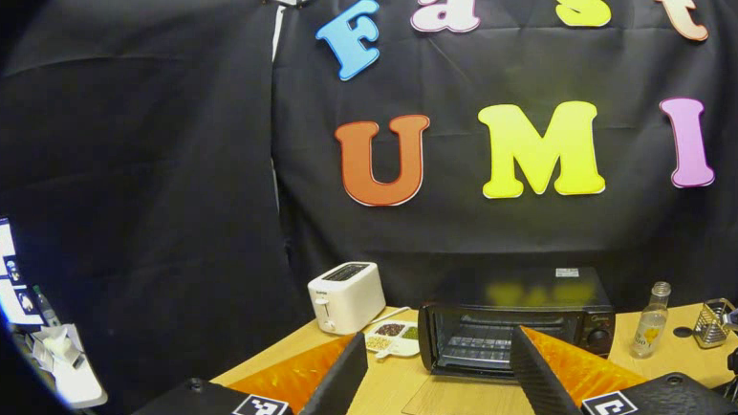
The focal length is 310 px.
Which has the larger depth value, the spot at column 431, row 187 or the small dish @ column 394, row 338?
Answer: spot at column 431, row 187
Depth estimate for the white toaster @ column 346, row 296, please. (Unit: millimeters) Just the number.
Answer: 679
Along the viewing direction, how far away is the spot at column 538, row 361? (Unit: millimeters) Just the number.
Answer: 91
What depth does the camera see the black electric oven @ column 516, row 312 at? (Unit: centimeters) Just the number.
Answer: 39
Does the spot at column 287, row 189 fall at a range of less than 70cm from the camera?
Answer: No
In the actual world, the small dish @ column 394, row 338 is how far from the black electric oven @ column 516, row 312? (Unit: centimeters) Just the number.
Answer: 33
